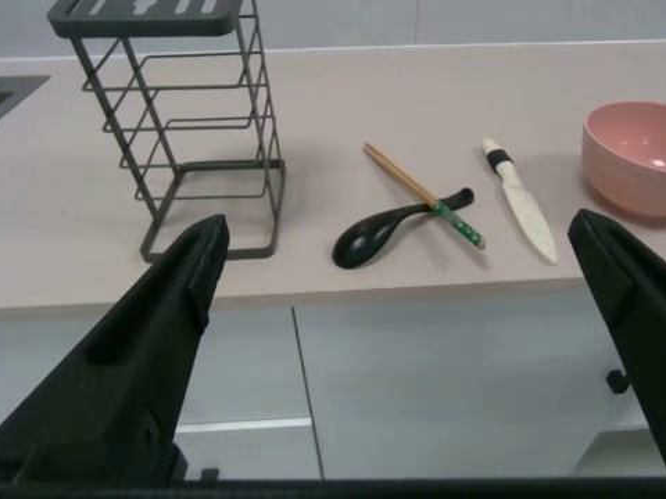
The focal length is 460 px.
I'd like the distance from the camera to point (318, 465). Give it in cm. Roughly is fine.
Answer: Close to 63 centimetres.
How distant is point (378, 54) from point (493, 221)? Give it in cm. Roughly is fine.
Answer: Around 48 centimetres, point to point.
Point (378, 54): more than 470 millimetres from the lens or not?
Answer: Yes
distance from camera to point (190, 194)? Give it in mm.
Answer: It's roughly 488 millimetres from the lens.
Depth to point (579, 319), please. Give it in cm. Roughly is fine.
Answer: It's roughly 42 centimetres from the lens.
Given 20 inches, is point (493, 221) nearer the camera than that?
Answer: Yes
